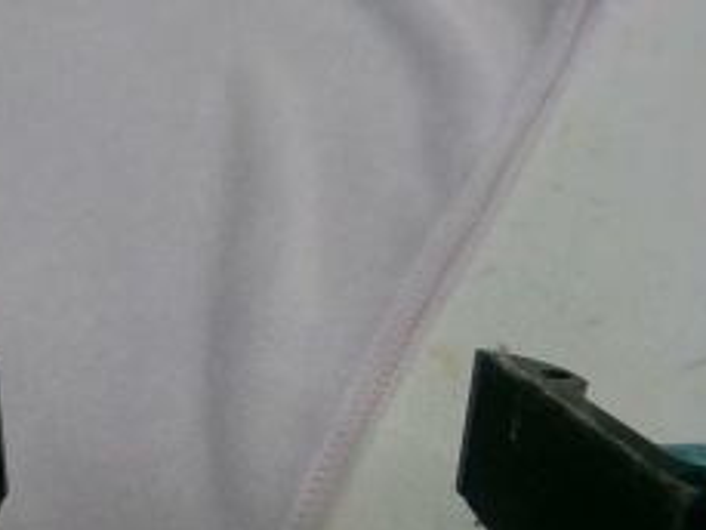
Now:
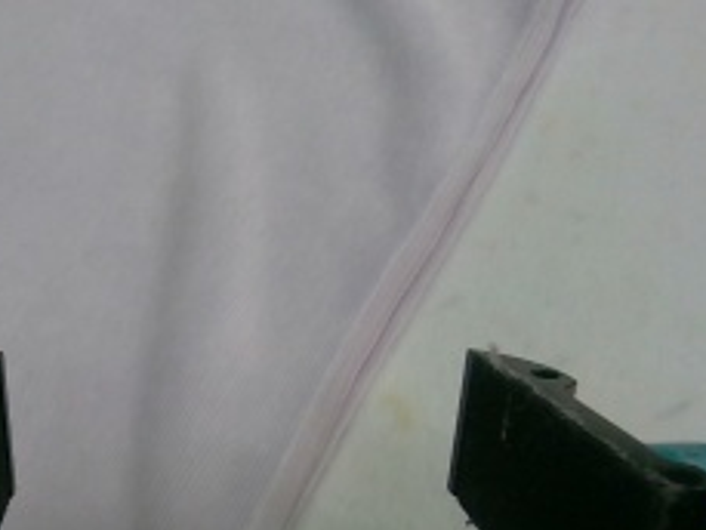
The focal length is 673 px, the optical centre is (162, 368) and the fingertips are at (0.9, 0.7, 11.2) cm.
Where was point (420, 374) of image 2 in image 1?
[467, 329]
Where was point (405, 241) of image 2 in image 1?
[447, 215]
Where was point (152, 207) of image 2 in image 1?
[207, 184]
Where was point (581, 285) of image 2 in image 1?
[606, 258]
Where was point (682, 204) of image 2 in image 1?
[694, 194]
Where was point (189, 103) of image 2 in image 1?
[238, 95]
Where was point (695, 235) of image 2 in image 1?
out of view
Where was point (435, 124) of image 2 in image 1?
[468, 118]
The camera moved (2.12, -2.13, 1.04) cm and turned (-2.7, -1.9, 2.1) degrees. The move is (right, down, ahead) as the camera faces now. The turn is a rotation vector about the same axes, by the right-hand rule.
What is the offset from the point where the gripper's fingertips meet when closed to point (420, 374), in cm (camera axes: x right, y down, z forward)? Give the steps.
In image 1: (467, 329)
Lens distortion: small
With the camera's turn undone = (467, 329) rotated by (2.7, 1.9, -2.1) degrees = (493, 284)
Shift in y = 284 − 374 = -90 px
Pixels from centre = 284 − 368 = -84 px
Depth = (focal length × move down − pixels from centre × move ahead) ÷ shift = (673 × (-2.13) − (-84) × 1.04) ÷ (-90) = (-1433.49 − (-87.36)) ÷ (-90) = -1346.13 ÷ (-90) = 15.0 cm
Right of the camera = (x − centre x) × depth ÷ focal length = (420 − 162) × 15.0 ÷ 673 = 5.8 cm
Down from the camera = (y − centre y) × depth ÷ focal length = (374 − 368) × 15.0 ÷ 673 = 0.1 cm
Offset = (right, down, depth) − fingertips = (5.8, 0.1, 15.0) − (0.9, 0.7, 11.2) = (4.9, -0.6, 3.8) cm
If I closed now, would that point be between the fingertips? no
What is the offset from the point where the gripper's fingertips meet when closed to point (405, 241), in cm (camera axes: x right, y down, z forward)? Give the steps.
In image 1: (447, 215)
Lens distortion: small
With the camera's turn undone = (447, 215) rotated by (2.7, 1.9, -2.1) degrees = (471, 168)
Shift in y = 168 − 241 = -73 px
Pixels from centre = 168 − 368 = -200 px
Depth = (focal length × move down − pixels from centre × move ahead) ÷ shift = (673 × (-2.13) − (-200) × 1.04) ÷ (-73) = (-1433.49 − (-208)) ÷ (-73) = -1225.49 ÷ (-73) = 16.8 cm
Right of the camera = (x − centre x) × depth ÷ focal length = (405 − 162) × 16.8 ÷ 673 = 6.1 cm
Down from the camera = (y − centre y) × depth ÷ focal length = (241 − 368) × 16.8 ÷ 673 = -3.2 cm
Offset = (right, down, depth) − fingertips = (6.1, -3.2, 16.8) − (0.9, 0.7, 11.2) = (5.2, -3.9, 5.6) cm
If I closed now, would that point be between the fingertips? no
